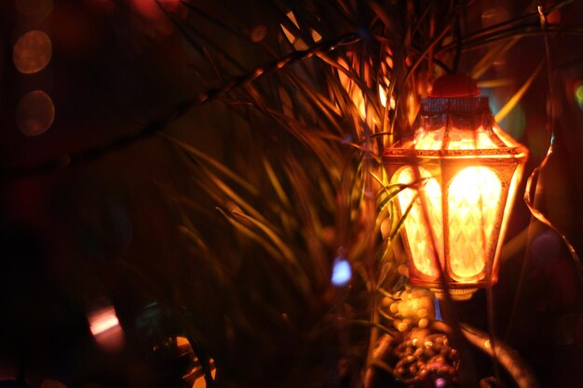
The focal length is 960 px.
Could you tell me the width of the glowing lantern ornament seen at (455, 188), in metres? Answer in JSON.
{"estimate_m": 0.034}
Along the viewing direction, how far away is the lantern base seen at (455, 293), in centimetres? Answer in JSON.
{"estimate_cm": 26.8}
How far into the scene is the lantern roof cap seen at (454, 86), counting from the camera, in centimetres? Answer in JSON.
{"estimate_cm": 25.8}
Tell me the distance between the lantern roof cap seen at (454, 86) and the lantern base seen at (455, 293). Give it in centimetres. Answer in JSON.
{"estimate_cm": 5.7}
